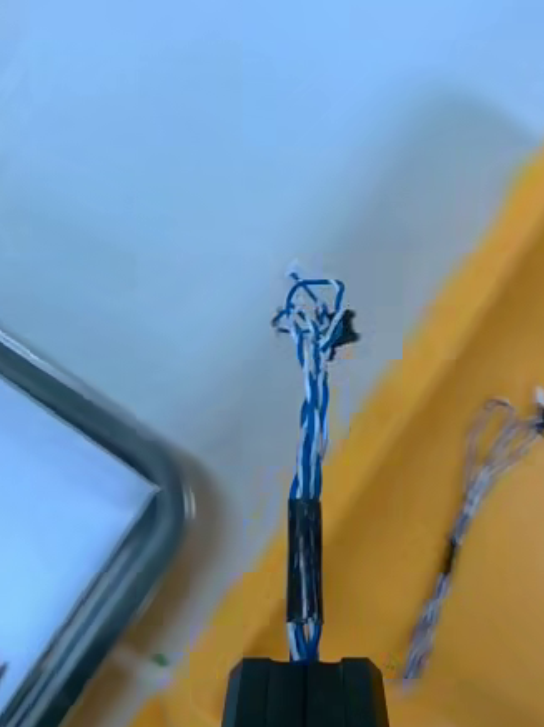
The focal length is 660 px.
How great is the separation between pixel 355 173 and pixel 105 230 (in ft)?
0.39

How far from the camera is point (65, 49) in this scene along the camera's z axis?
1.013ft

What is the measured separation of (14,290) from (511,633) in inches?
11.25

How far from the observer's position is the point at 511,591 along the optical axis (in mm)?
308

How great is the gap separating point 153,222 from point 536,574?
0.25 meters

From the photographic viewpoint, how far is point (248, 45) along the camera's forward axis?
1.010ft

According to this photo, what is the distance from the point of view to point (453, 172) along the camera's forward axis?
308mm

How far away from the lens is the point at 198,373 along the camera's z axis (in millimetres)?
311

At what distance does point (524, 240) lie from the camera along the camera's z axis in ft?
0.80

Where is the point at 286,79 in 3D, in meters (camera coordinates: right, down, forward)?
(0.007, -0.134, 0.308)

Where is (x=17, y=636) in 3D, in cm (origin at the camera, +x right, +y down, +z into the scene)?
(-11.9, 12.8, 31.3)

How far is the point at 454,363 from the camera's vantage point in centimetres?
30.7

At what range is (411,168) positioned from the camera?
308 millimetres

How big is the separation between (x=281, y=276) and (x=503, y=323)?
10.7 cm

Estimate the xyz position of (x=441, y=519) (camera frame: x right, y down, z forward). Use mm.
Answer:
(81, 74, 308)

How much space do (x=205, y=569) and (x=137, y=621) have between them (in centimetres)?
4.0

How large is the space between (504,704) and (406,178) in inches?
10.11

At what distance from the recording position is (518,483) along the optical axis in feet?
1.01
